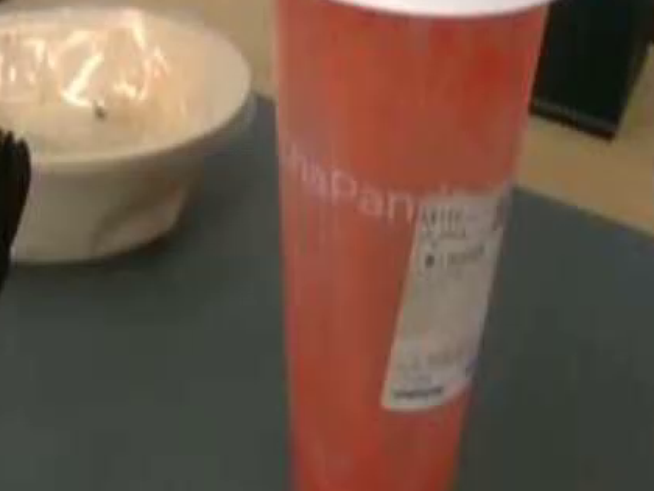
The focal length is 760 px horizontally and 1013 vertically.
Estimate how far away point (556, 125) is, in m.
0.53
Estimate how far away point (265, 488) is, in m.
0.31
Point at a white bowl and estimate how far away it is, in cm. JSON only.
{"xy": [120, 95], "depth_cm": 45.0}
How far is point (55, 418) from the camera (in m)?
0.34
